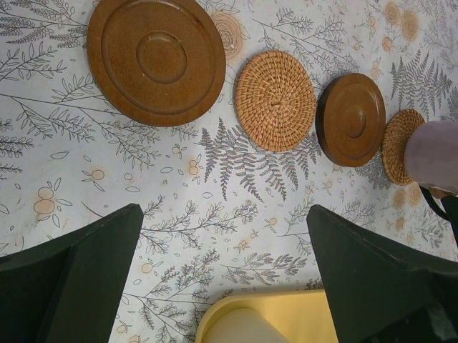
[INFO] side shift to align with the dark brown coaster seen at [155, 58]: 0.06 m left
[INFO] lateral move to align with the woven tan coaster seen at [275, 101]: 0.05 m right
